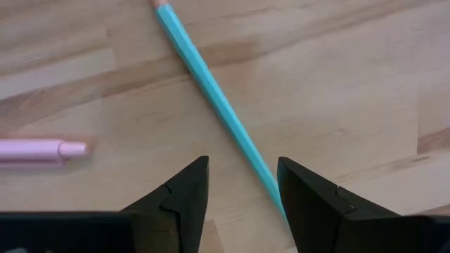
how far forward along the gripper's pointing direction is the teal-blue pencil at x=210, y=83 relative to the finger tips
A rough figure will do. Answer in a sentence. Along the gripper's pointing direction, the teal-blue pencil at x=210, y=83 lies ahead of the fingertips by 1 centimeter.
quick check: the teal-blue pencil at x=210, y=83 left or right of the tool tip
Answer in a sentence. For alignment with the teal-blue pencil at x=210, y=83, the direction of travel is left.
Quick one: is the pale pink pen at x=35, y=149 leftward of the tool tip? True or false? true
